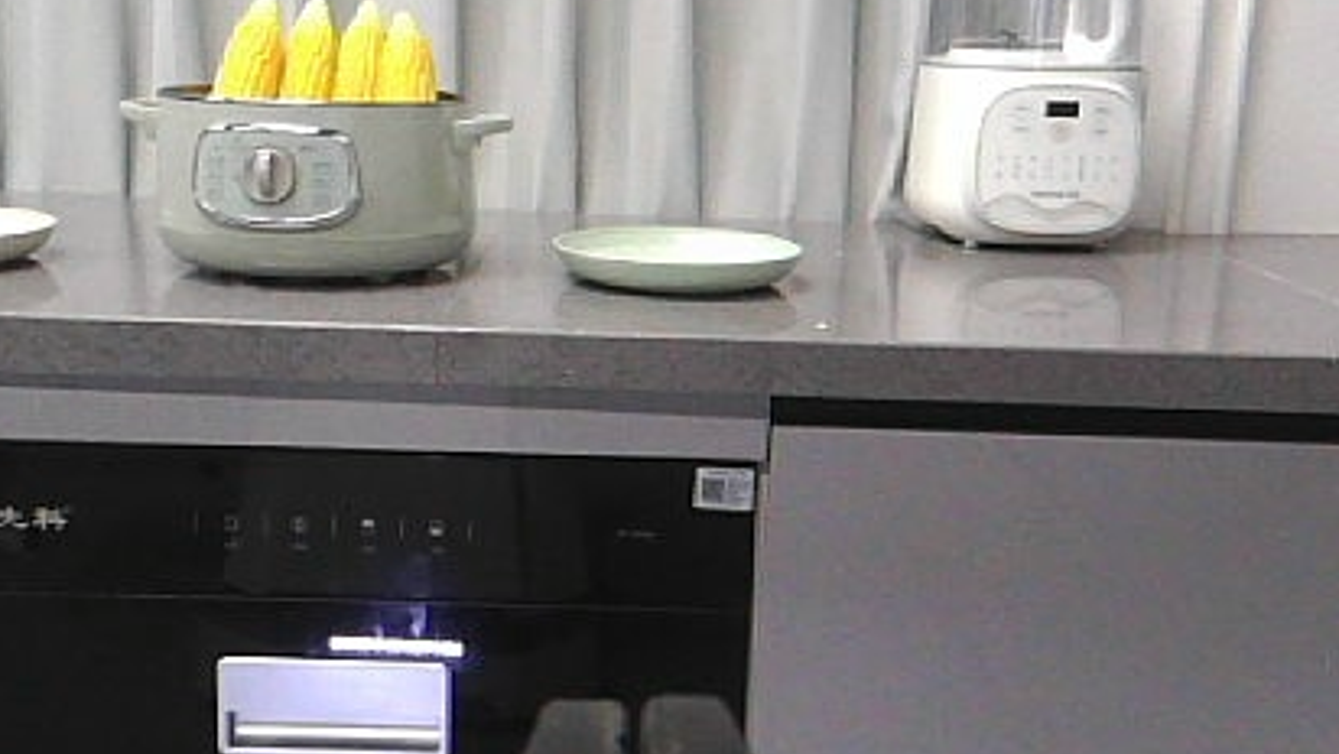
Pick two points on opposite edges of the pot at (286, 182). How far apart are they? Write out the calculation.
Physical size ≈ 23.3 cm
Edges: (157, 178), (472, 190)
Apparent size = √((472 - 157)² + (190 - 178)²) = 315 px
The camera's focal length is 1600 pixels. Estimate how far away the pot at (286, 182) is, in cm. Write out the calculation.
Depth = focal length × physical size / apparent size = 1600 × 23.3 / 315 = 118.3 cm
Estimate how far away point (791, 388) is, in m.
1.073
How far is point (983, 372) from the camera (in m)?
1.069
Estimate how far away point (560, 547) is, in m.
1.116
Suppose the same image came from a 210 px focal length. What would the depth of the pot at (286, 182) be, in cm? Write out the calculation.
Depth = focal length × physical size / apparent size = 210 × 23.3 / 315 = 15.5 cm
